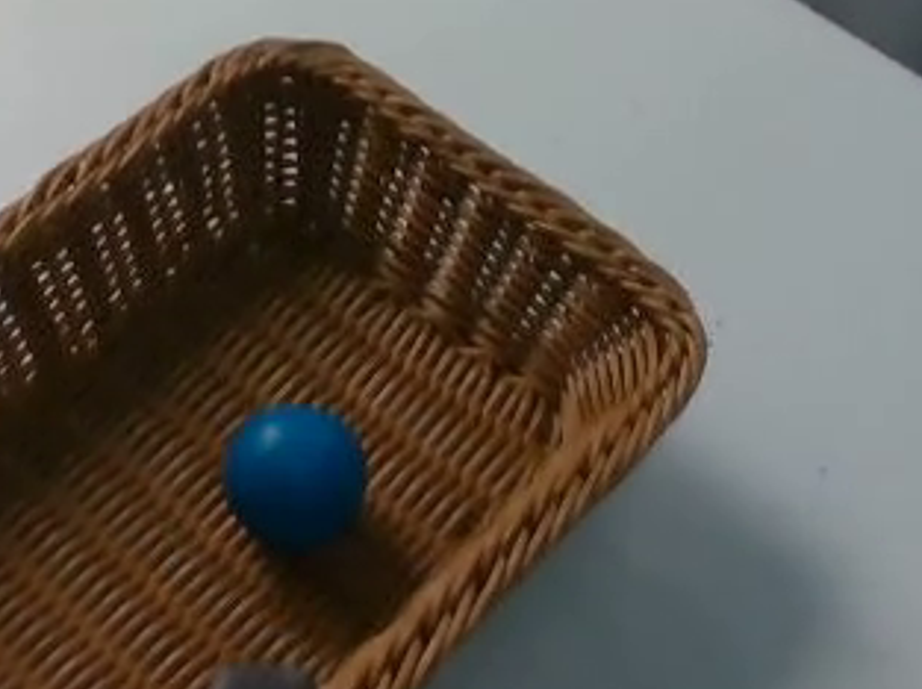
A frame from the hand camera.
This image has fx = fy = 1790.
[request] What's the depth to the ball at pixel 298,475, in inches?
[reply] Its depth is about 20.9 inches.
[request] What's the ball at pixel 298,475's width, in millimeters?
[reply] 43 millimeters wide.
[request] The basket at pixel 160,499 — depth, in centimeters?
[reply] Somewhere near 57.0 centimeters.
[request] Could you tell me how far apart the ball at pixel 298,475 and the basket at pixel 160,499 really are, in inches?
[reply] Best guess: 2.3 inches.
